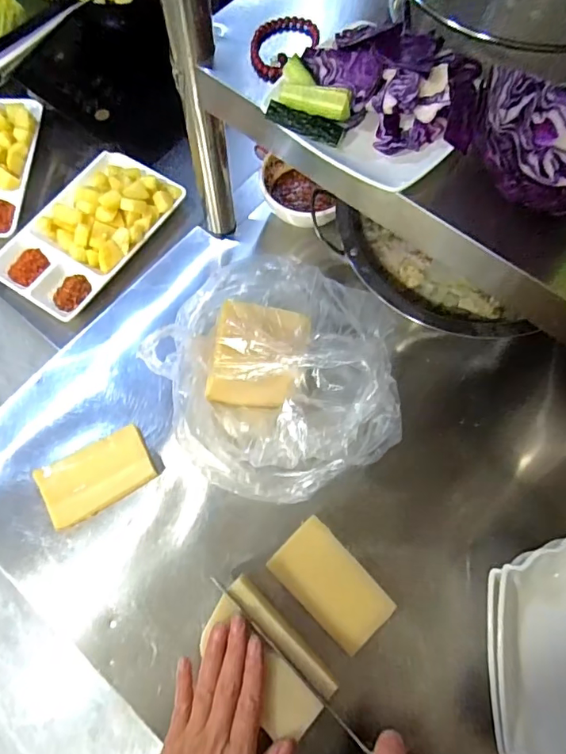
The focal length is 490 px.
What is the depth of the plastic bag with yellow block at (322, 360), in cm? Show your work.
Edges: (139, 355), (391, 355)
Physical size ≈ 24.0 cm
Size in pixels = 391 − 139 = 252 px
Distance from the camera = focal length × physical size / size in pixels = 490 × 24.0 / 252 = 46.7 cm
